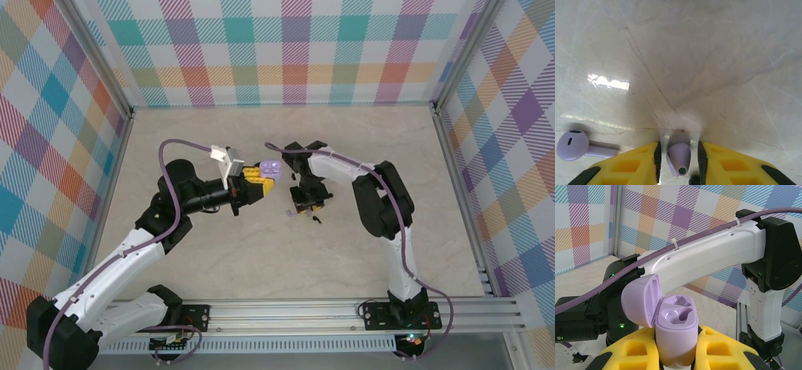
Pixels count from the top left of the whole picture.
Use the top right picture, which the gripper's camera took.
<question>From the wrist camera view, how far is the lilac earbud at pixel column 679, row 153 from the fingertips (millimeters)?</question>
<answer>About 8 mm from the lilac earbud at pixel column 679, row 153.</answer>
